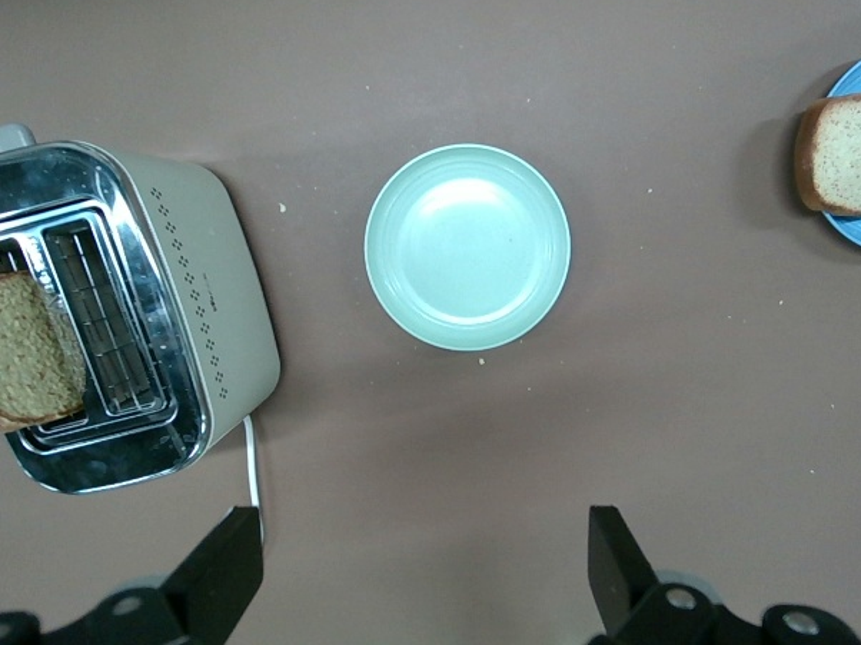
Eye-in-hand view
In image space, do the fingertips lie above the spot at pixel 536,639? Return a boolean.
true
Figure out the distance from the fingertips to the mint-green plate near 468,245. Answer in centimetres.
40.4 centimetres
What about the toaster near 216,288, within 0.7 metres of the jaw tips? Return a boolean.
true
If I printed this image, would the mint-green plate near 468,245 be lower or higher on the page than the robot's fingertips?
higher
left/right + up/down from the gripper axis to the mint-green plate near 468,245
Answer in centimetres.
right: 1.6 centimetres, then up: 9.0 centimetres
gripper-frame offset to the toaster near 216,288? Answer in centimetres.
left: 19.2 centimetres, then up: 5.3 centimetres, then forward: 29.5 centimetres
